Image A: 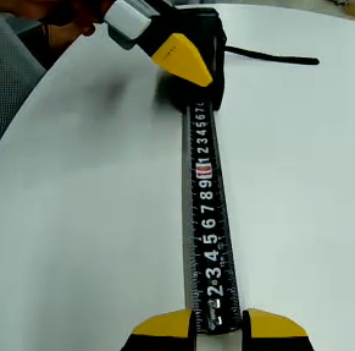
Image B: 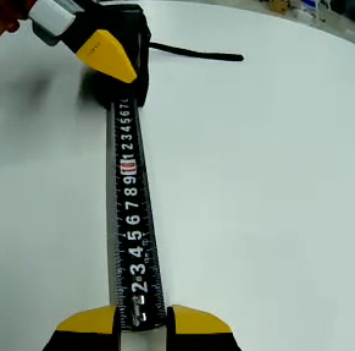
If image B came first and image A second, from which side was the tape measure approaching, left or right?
Left
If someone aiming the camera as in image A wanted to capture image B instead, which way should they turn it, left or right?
Right
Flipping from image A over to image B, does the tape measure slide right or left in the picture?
Left
